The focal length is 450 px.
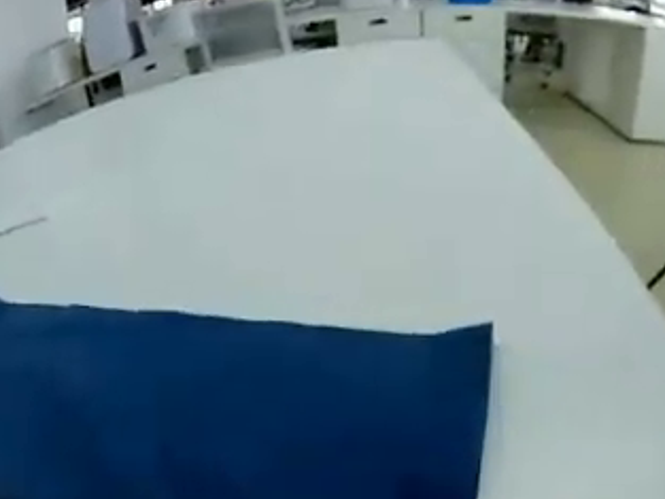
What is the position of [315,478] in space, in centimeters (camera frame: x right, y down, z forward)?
(-0.7, 6.8, 12.4)

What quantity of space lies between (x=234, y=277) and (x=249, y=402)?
84 millimetres

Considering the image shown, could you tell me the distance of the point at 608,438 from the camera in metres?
0.112

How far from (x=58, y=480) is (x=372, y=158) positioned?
27.6 cm

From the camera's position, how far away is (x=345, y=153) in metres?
0.337

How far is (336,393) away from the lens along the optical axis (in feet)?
0.492

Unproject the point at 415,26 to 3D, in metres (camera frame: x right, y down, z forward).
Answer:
(0.341, -1.063, 1.922)

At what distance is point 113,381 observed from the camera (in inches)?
6.78

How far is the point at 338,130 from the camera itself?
0.390 meters

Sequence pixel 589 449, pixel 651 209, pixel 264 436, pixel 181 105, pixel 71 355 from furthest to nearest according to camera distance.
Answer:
pixel 651 209 > pixel 181 105 > pixel 71 355 > pixel 264 436 > pixel 589 449

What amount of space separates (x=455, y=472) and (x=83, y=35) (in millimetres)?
2677

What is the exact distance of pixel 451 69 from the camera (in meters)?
0.559

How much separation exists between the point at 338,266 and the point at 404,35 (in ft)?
6.686

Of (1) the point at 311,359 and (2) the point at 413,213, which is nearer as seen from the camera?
(1) the point at 311,359

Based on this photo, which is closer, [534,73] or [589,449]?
[589,449]

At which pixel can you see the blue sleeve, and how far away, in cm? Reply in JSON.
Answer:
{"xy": [207, 419], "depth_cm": 14.9}

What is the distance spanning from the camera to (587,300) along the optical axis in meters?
0.165

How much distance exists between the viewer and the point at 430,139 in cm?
33.9
